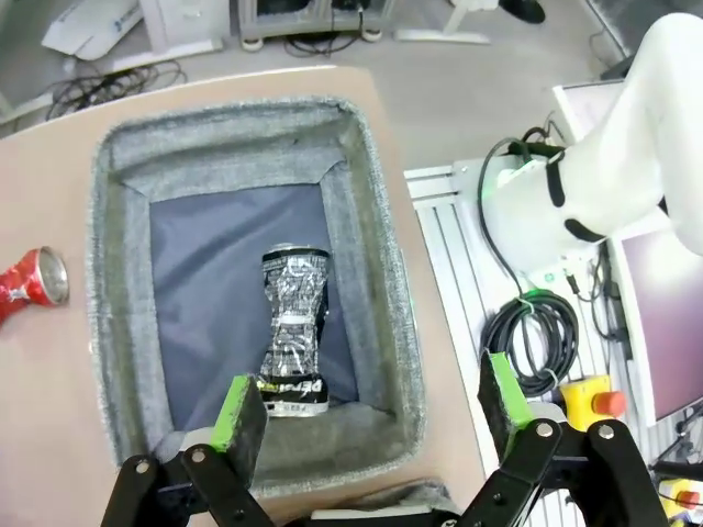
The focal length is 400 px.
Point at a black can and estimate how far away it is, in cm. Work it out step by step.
Location: (294, 345)
Opposite edges: (293, 416), (294, 245)
Apparent span = √((294 − 293)² + (416 − 245)²) = 171 px
Physical span ≈ 12.8 cm
Distance from the camera = focal length × physical span ÷ apparent span = 400 × 12.8 ÷ 171 = 29.9 cm
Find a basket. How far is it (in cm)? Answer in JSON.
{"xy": [376, 208], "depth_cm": 29.8}
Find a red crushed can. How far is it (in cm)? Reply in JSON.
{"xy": [28, 287], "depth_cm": 25.4}
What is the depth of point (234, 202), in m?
0.348
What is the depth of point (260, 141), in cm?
32.9
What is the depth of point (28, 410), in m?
0.269
